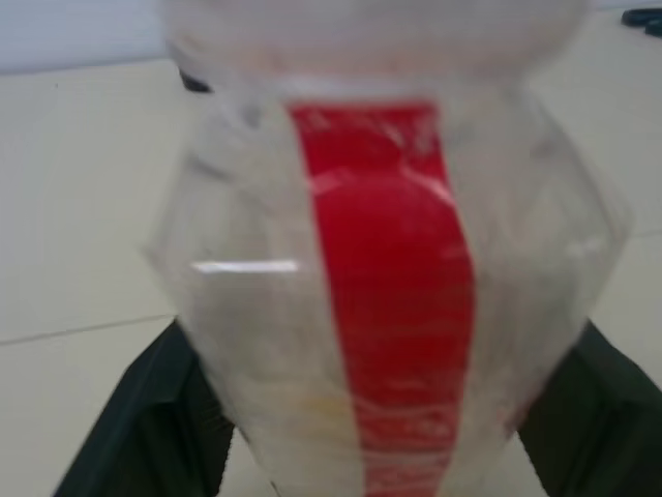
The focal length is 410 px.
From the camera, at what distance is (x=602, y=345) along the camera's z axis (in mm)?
73

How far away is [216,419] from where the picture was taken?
72 mm

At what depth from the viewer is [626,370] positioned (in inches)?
2.72

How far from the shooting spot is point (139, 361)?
6.9 centimetres

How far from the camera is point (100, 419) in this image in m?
0.061

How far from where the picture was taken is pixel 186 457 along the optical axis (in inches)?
2.58

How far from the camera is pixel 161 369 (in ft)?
0.217
